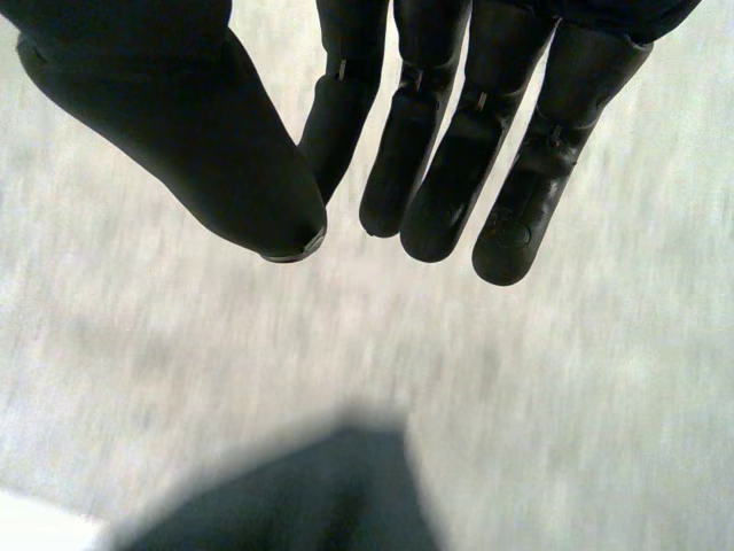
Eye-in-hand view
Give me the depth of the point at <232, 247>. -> About 441 mm.
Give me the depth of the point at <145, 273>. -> About 430 mm.
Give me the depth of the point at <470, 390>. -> About 459 mm.
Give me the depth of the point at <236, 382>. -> About 433 mm.
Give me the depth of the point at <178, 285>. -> About 433 mm.
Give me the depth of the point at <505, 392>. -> About 463 mm.
